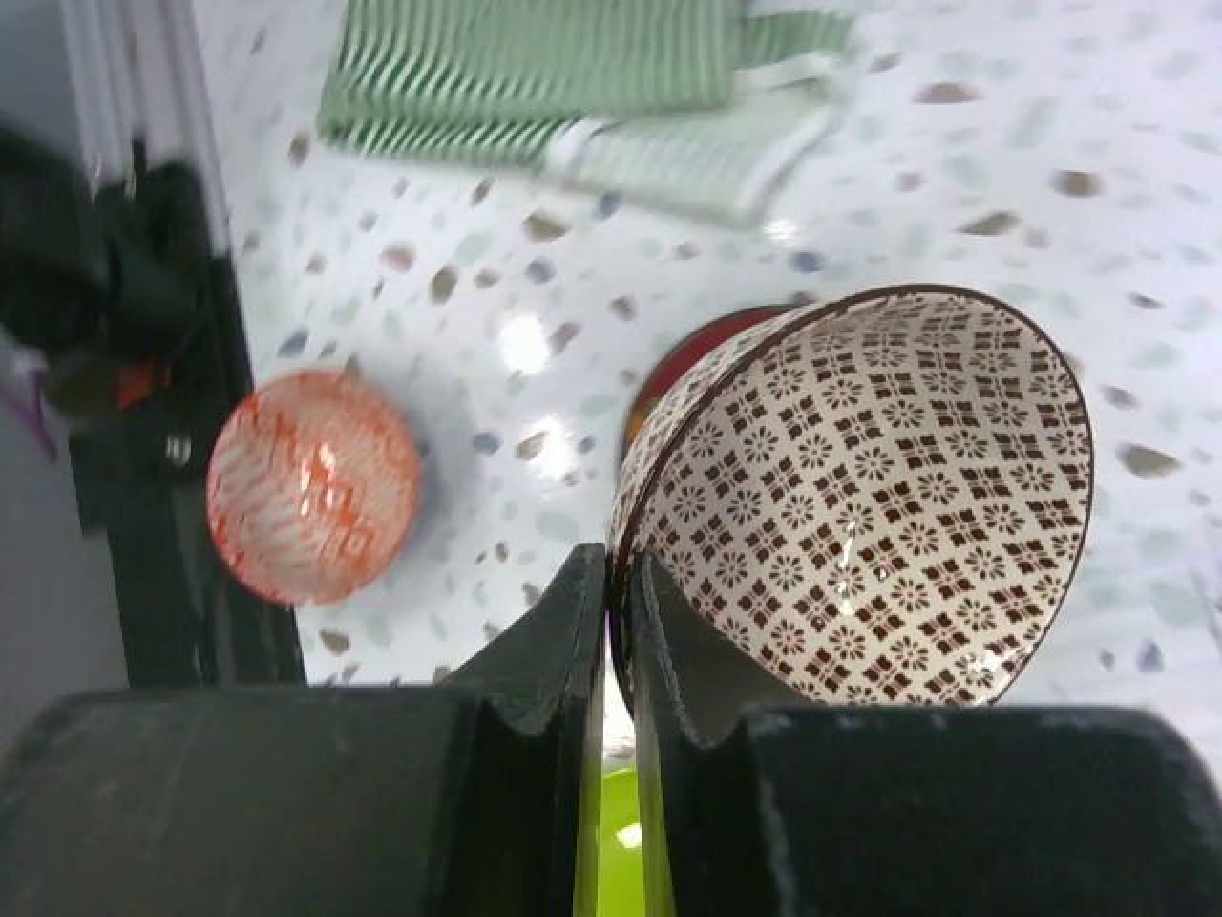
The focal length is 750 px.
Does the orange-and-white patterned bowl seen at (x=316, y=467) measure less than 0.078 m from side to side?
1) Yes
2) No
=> 2)
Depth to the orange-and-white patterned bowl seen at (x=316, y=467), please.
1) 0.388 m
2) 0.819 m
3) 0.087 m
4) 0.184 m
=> 1)
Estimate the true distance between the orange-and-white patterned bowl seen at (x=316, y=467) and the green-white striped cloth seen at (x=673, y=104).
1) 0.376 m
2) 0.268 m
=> 2)
